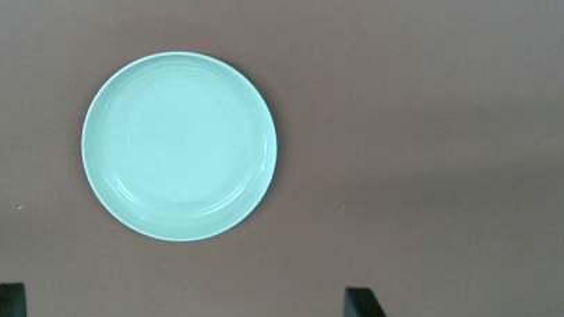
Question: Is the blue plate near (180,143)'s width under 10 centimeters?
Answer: Nope.

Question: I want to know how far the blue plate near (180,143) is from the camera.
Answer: About 56.6 centimeters.

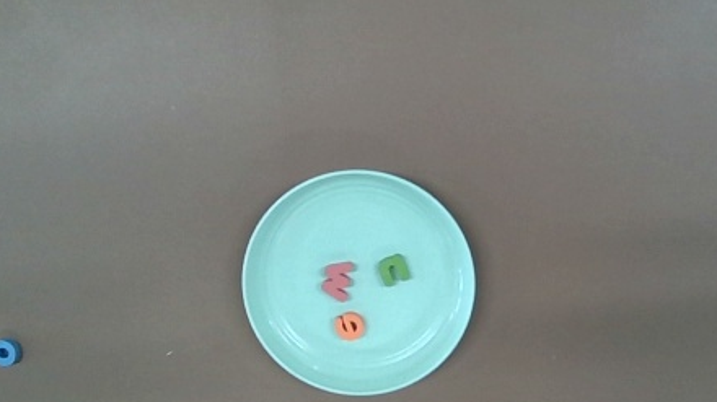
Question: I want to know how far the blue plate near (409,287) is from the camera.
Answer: About 55.3 centimeters.

